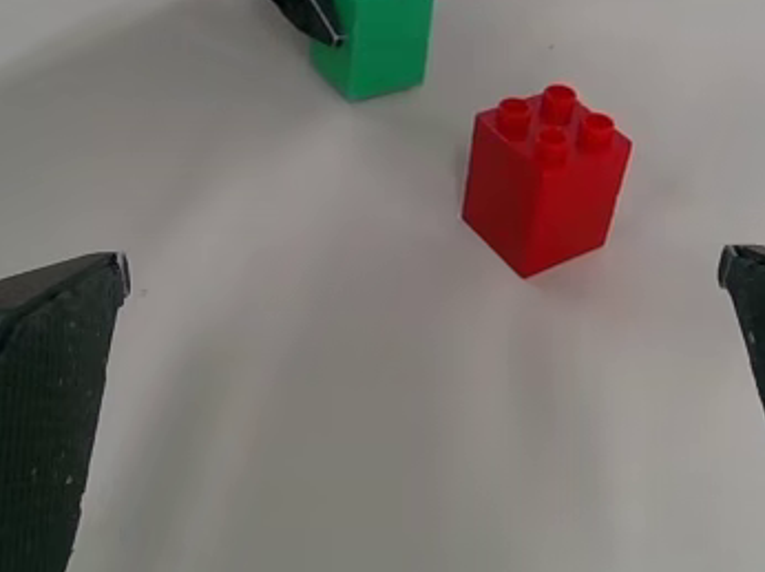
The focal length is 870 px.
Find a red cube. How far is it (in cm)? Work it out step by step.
Pixel: (547, 155)
Edge pixels: (517, 270), (566, 89)
Size in the image = √((566 − 517)² + (270 − 89)²) = 188 px
Real size ≈ 5.2 cm
Depth = focal length × real size ÷ size in the image = 870 × 5.2 ÷ 188 = 24.1 cm
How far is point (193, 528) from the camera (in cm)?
18.0
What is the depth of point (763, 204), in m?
0.27
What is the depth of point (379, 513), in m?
0.18
